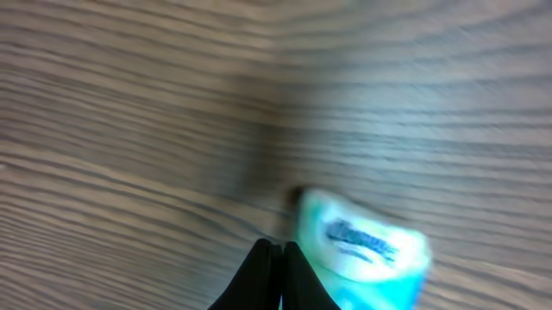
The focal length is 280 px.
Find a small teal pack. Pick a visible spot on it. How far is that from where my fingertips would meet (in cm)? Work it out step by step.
Where the fingertips would meet: pixel (273, 253), depth ≈ 9.5 cm
Small teal pack: pixel (362, 250), depth ≈ 10.7 cm
Ahead = object depth − fingertip depth = 10.7 − 9.5 = 1.2 cm
Right of the fingertips ≈ 3.4 cm
Down from the fingertips ≈ 0.3 cm
Distance = √(ahead² + right² + down²) = √(1.2² + 3.4² + 0.3²) = 3.6 cm
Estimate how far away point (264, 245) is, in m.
0.09
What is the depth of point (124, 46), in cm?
14.5
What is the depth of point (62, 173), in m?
0.15
